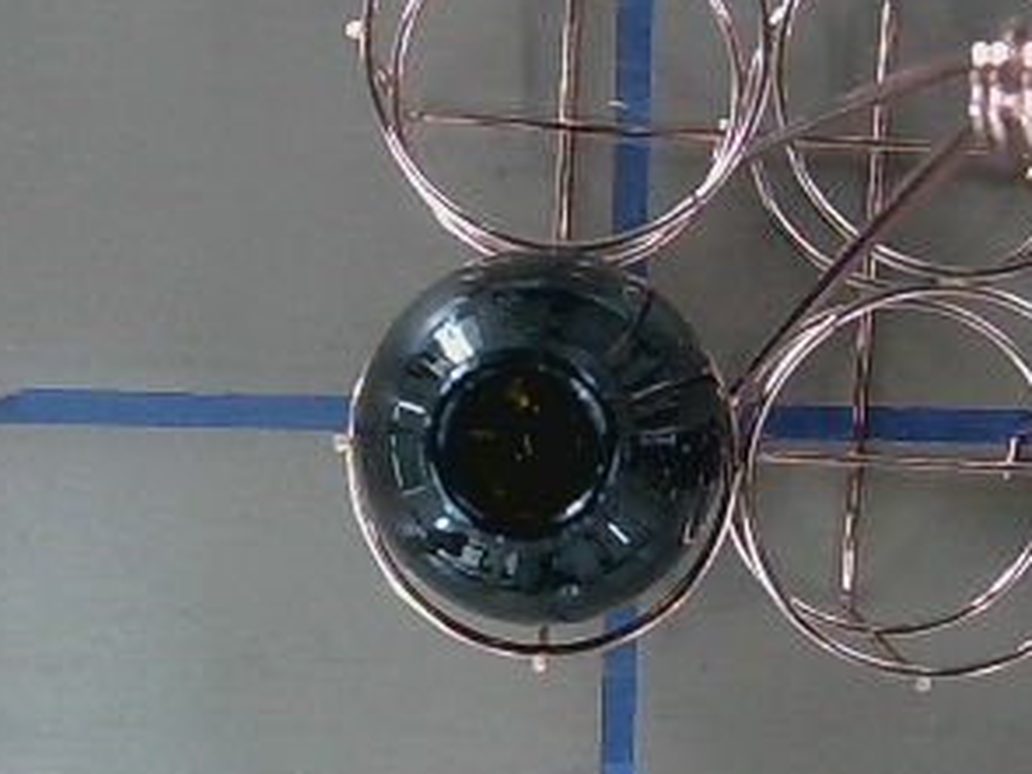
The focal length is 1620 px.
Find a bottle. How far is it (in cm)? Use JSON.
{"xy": [543, 429], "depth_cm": 21.1}
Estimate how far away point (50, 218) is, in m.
0.46
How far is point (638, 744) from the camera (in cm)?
47.7
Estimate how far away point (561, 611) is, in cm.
31.0
